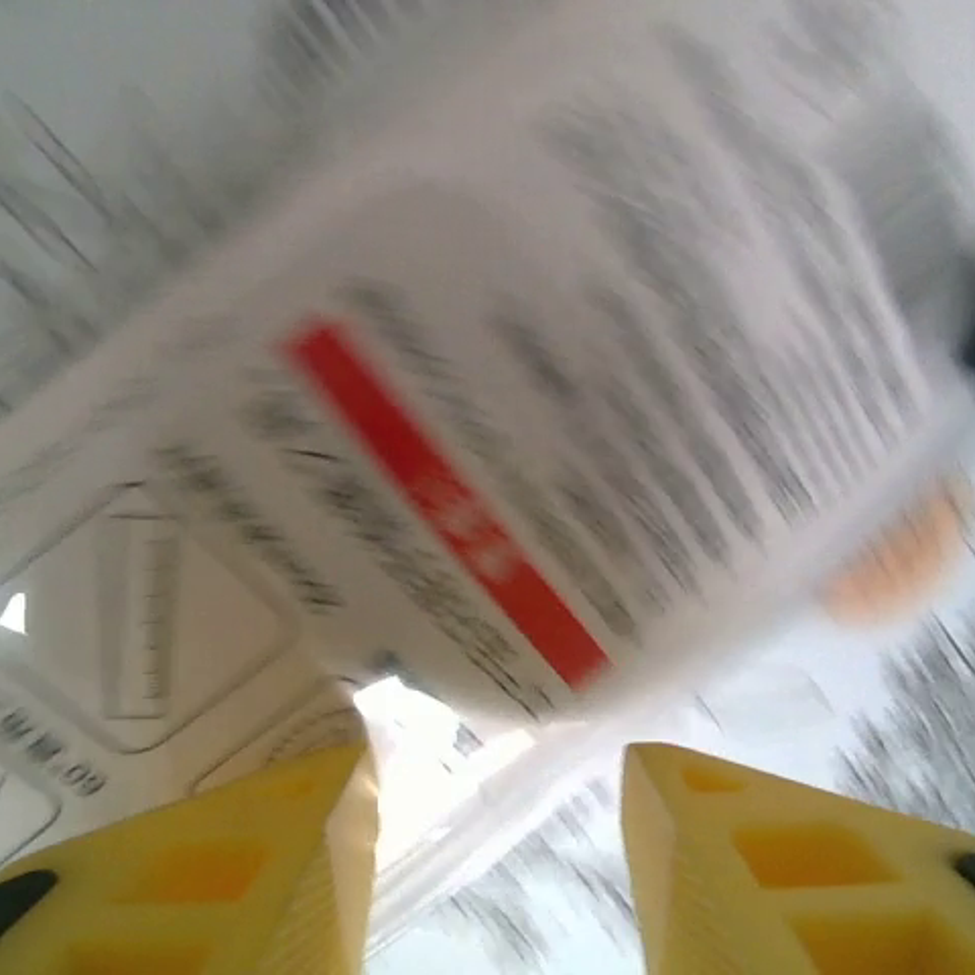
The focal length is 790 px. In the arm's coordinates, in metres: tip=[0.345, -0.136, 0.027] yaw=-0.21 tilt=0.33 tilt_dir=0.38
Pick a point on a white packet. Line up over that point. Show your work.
White packet: pixel (504, 407)
Spot straight below the gripper: (475, 717)
Gap right in the image: about 0.004 m
Gap up in the image: about 0.042 m
Image right, in the arm's axes = (cos(yaw), sin(yaw)) = (cos(-0.21), sin(-0.21)) = (0.978, -0.208)
Image up, in the arm's axes = (-sin(yaw), cos(yaw)) = (0.208, 0.978)
Move = gap right * image right + gap up * image up = 0.004 * (0.978, -0.208) + 0.042 * (0.208, 0.978) = (0.013, 0.040) m
Goal = tip + move = (0.345, -0.136) + (0.013, 0.040) = (0.358, -0.096) m
Distance to move = sqrt(0.013^2 + 0.040^2) = 0.042 m
Lined up before the move (within 0.02 m)? 0.042 >= 0.02, so no
